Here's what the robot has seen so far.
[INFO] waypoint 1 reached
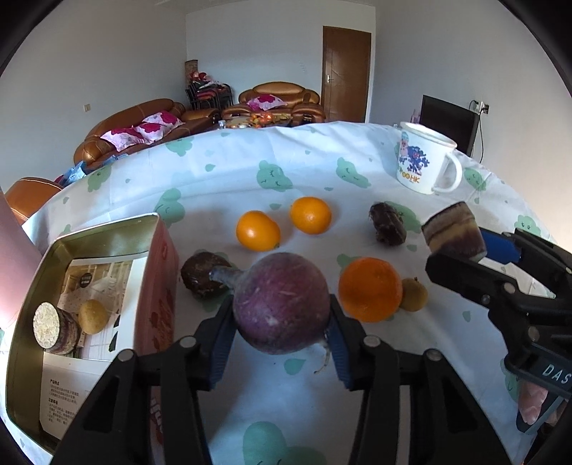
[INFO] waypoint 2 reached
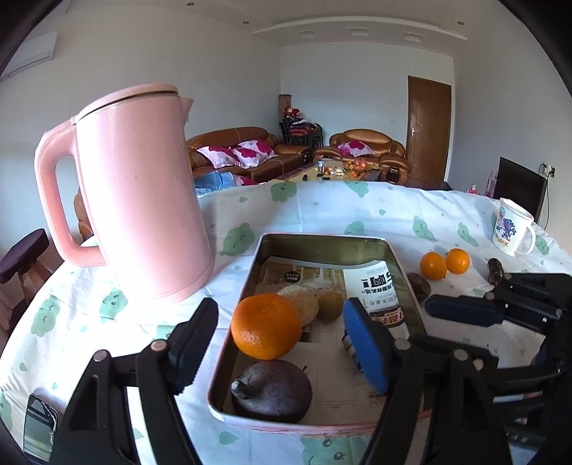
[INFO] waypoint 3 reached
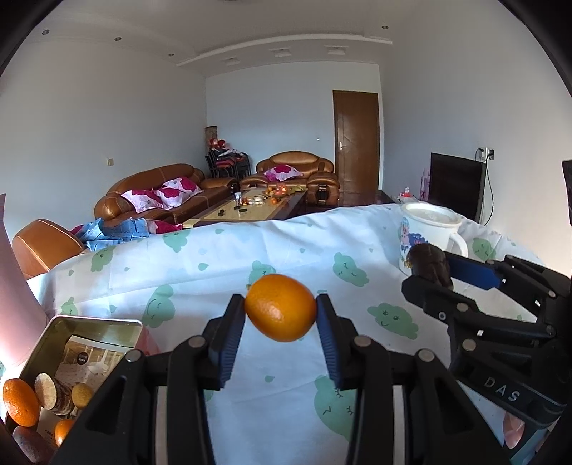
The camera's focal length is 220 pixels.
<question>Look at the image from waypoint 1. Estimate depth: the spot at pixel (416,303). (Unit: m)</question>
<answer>Roughly 0.135 m.</answer>
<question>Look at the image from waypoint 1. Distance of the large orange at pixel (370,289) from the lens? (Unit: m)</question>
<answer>Roughly 0.127 m.</answer>
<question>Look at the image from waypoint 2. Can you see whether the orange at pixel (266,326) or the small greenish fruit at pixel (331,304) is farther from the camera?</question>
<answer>The small greenish fruit.</answer>
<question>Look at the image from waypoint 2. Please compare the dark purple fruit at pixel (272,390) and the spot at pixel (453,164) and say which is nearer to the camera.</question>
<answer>The dark purple fruit at pixel (272,390).</answer>
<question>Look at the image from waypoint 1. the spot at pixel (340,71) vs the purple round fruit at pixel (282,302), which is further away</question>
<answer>The spot at pixel (340,71).</answer>
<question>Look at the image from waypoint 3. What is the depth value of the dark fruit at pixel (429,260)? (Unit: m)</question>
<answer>Roughly 0.117 m.</answer>
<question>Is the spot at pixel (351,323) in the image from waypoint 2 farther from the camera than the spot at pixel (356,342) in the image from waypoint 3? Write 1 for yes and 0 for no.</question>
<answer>1</answer>
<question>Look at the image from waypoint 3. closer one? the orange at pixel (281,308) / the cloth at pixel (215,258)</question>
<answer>The orange.</answer>
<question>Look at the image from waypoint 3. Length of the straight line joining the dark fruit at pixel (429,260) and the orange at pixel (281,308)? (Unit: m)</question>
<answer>Roughly 0.099 m.</answer>
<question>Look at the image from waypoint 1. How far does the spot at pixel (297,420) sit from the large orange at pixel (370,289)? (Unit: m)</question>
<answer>Roughly 0.092 m.</answer>
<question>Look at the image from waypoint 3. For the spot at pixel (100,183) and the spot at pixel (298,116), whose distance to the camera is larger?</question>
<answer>The spot at pixel (298,116).</answer>
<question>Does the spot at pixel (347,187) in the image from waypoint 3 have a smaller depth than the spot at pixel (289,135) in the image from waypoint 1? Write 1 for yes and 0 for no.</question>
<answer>0</answer>
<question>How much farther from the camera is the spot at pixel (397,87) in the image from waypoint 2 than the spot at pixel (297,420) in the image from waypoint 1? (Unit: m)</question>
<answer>2.717 m.</answer>
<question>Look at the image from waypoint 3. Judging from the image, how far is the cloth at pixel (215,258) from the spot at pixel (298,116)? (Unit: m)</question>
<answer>Roughly 4.171 m.</answer>
